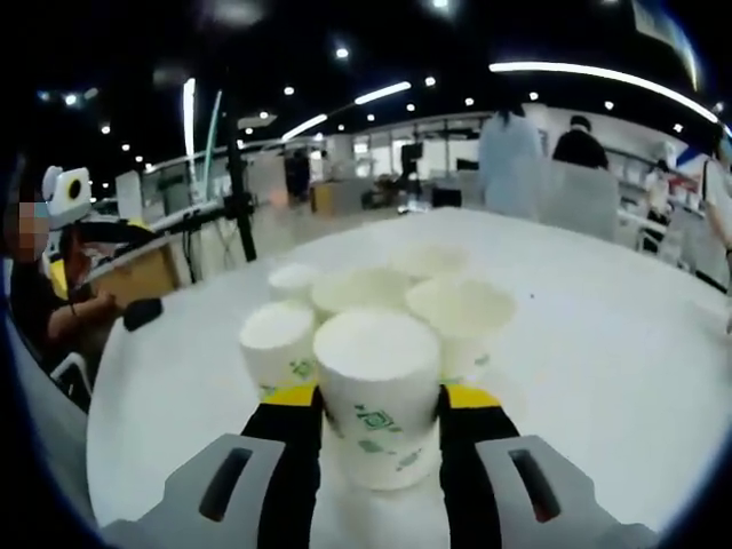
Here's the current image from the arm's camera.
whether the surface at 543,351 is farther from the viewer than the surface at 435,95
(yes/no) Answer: no
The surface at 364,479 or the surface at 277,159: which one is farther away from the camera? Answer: the surface at 277,159
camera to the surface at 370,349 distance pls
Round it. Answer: 9 centimetres
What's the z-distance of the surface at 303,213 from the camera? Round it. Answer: 518 centimetres
